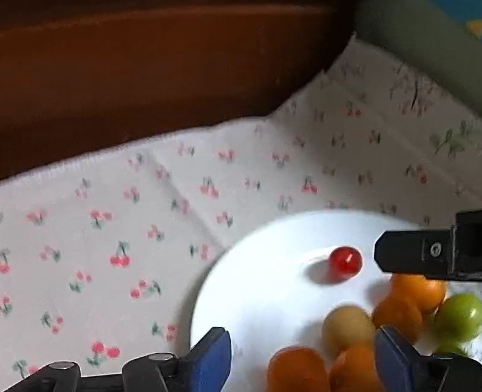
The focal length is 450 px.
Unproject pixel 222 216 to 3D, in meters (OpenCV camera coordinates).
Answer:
(-0.013, 0.014, 0.309)

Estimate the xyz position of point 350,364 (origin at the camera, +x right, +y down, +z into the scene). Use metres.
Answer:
(0.048, 0.077, 0.192)

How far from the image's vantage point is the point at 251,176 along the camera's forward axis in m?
0.347

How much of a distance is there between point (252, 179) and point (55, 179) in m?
0.149

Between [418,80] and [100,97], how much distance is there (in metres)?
0.254

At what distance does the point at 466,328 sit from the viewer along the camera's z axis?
0.723 feet

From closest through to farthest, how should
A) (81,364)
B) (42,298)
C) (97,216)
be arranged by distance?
(81,364), (42,298), (97,216)

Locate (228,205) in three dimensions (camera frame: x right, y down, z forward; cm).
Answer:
(-0.9, 0.6, 31.8)

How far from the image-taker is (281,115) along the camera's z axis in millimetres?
397

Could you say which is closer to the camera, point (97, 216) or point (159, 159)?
point (97, 216)

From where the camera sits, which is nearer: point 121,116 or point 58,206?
point 58,206

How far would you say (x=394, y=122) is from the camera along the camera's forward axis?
34.5cm

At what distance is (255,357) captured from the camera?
21.9 cm

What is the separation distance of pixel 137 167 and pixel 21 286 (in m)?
0.129

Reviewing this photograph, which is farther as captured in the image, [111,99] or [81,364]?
[111,99]

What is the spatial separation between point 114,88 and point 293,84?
16.6 centimetres

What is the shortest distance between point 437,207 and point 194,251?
183 mm

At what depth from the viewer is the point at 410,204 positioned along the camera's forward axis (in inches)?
12.98

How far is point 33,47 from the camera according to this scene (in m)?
0.294

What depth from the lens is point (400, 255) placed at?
0.584 feet

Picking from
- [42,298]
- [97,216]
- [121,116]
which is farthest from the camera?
[121,116]

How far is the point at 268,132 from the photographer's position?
388 millimetres

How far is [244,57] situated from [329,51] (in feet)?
0.285
